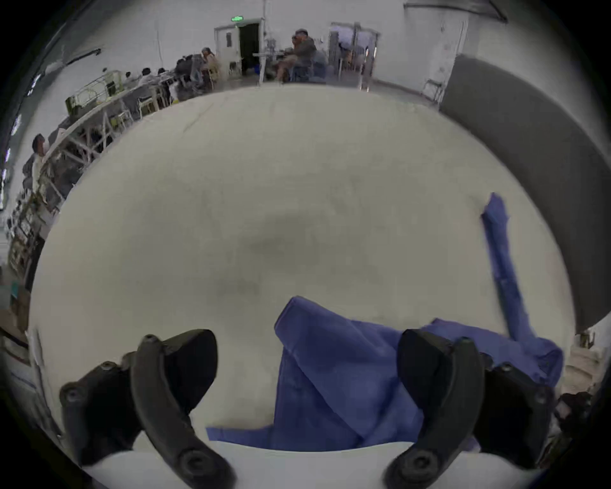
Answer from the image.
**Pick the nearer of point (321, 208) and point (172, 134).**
point (321, 208)

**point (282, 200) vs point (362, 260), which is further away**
point (282, 200)

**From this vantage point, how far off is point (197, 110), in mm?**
471

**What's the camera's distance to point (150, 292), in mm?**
149

